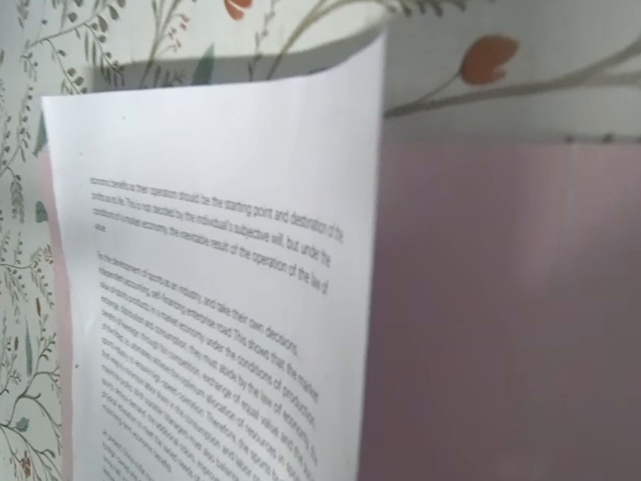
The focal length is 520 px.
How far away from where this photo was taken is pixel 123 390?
0.686ft

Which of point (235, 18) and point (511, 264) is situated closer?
point (511, 264)

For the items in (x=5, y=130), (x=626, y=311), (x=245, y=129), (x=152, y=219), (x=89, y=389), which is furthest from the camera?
(x=5, y=130)

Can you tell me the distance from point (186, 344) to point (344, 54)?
99 millimetres

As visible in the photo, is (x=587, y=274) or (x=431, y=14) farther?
(x=431, y=14)

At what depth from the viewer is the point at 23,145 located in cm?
30.0

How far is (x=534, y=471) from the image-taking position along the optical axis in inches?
3.45

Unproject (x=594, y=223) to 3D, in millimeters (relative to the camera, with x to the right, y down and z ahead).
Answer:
(44, -2, 82)

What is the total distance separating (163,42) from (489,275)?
0.142 m

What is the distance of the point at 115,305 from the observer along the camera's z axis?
0.700ft

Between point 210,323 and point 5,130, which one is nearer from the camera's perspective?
point 210,323

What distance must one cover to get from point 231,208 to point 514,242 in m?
0.087

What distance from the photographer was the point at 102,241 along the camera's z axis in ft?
0.730

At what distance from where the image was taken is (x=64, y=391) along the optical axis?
25.8cm

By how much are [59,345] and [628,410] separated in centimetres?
25.9

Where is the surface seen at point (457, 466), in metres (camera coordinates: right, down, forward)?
(0.027, 0.042, 0.099)

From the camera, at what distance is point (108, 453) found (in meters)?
0.220

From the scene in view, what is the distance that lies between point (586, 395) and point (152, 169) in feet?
0.508

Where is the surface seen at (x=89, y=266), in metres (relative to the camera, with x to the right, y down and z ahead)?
(-0.103, 0.012, 0.234)

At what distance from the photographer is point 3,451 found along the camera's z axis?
0.340 meters

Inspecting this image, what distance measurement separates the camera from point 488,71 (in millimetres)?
97

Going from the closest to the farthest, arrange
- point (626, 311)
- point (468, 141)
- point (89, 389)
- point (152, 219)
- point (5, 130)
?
point (626, 311)
point (468, 141)
point (152, 219)
point (89, 389)
point (5, 130)

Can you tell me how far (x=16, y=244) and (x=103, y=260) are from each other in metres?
0.125
